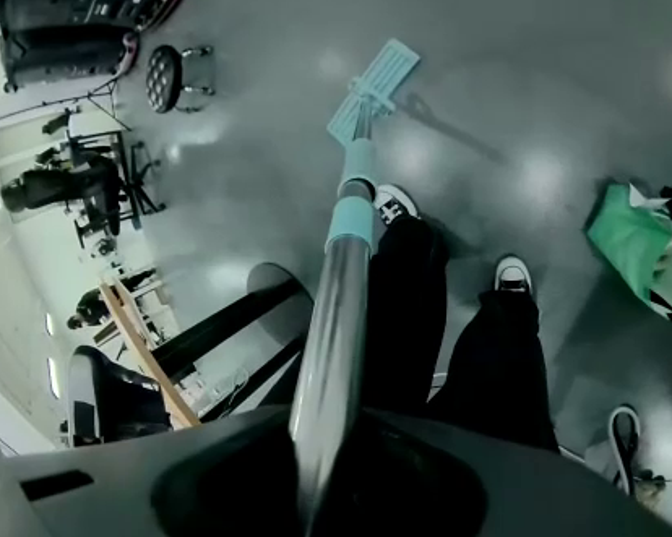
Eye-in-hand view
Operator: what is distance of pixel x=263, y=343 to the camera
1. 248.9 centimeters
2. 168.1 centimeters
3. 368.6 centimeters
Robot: 2
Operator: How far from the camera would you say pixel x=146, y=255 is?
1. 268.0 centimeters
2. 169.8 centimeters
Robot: 1
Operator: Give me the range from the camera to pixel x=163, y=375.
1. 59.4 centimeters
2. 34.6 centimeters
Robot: 1
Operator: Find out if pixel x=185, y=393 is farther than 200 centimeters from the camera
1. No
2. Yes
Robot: 2
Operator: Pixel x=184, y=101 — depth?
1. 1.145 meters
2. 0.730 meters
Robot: 1
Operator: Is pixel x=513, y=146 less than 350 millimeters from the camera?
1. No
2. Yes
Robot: 1
